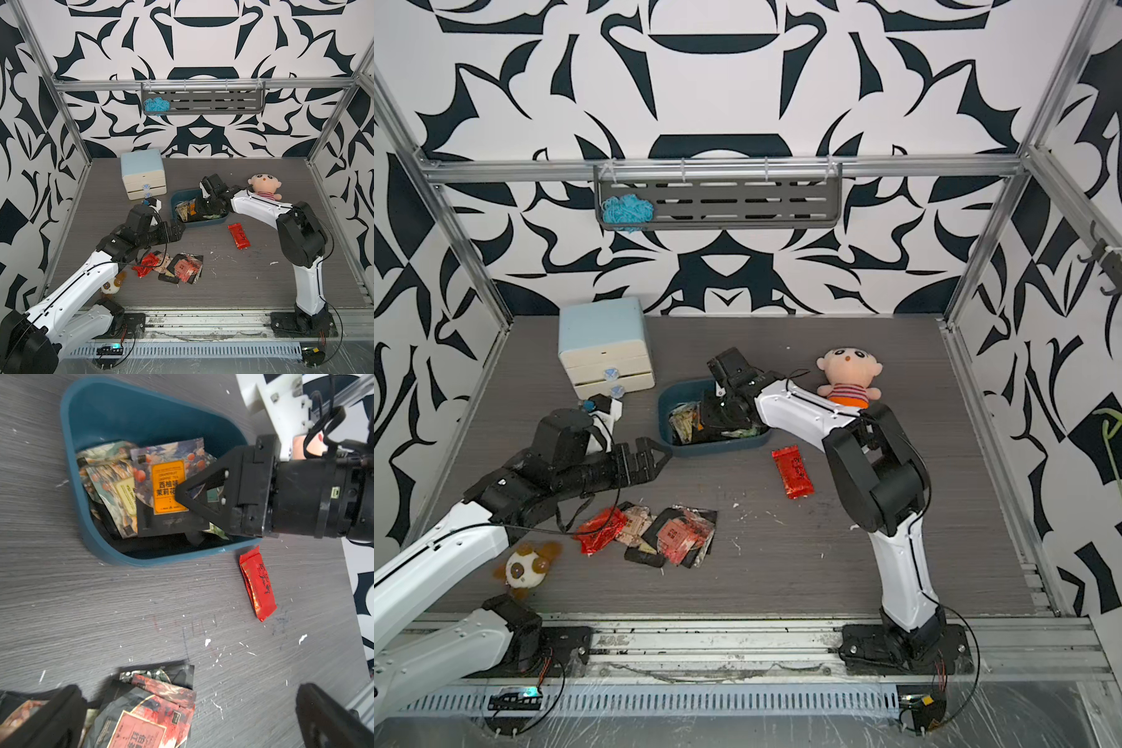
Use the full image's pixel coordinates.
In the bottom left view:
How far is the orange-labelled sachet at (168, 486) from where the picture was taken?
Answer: Approx. 23.3 cm.
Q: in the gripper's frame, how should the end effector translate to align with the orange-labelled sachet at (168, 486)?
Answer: Left by 1.7 cm, up by 5.4 cm.
